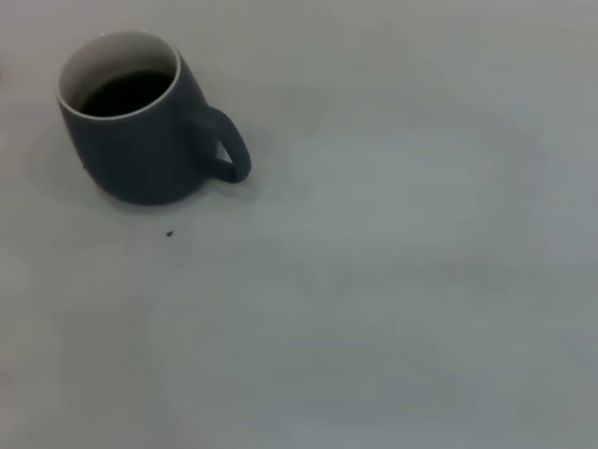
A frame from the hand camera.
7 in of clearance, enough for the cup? Yes
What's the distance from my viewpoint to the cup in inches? 18.1
